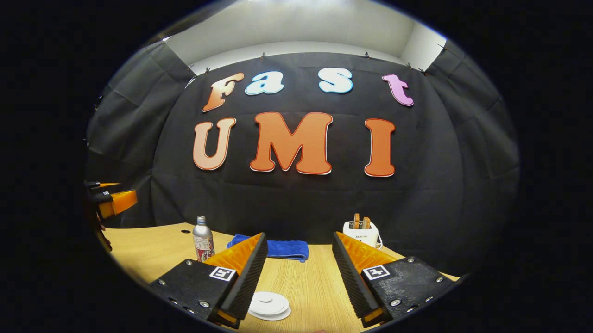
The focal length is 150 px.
How far is the folded blue cloth at <278, 249> from me, looking through this camera? Round it. Answer: 53 cm.
How much extra distance from the camera does point <311, 171> have compared with the white toaster at <361, 233>? Round it. Answer: 24 cm.
Which is farther away in this picture, point <201, 89> or point <242, 151>? Answer: Point <201, 89>.
What's the distance from my viewpoint to point <228, 130>? Round it. Answer: 69 cm.
Depth difference? point <243, 72> vs. point <271, 199>. Round it. Answer: 14 cm.
What's the depth to point <356, 92>? Round it. Answer: 64 cm.
